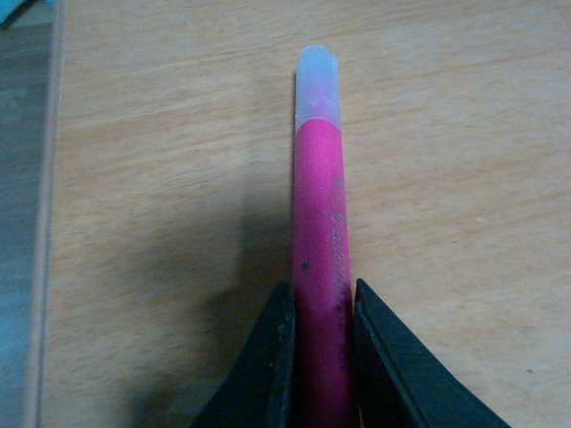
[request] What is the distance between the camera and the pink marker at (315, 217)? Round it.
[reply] 0.10 m
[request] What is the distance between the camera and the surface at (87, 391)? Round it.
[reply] 0.10 m
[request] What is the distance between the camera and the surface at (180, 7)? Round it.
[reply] 0.19 m
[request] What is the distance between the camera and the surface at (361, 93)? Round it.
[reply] 0.16 m
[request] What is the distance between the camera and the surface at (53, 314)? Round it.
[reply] 0.11 m
